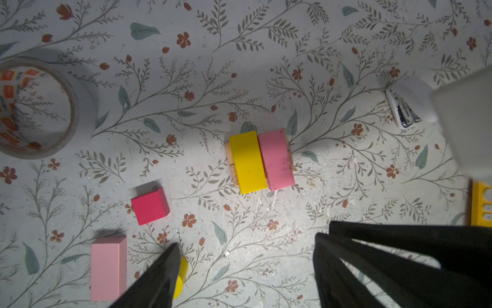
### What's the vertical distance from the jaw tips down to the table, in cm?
12.3

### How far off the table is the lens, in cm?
21.5

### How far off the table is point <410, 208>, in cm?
0.0

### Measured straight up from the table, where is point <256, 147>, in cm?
2.9

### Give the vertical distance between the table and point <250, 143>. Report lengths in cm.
2.9

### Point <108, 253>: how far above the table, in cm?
1.5

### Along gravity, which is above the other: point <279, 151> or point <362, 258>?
point <362, 258>

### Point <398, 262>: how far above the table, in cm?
14.2

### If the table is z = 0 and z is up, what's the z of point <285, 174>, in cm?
2.9

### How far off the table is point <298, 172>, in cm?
0.0

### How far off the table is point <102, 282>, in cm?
1.5

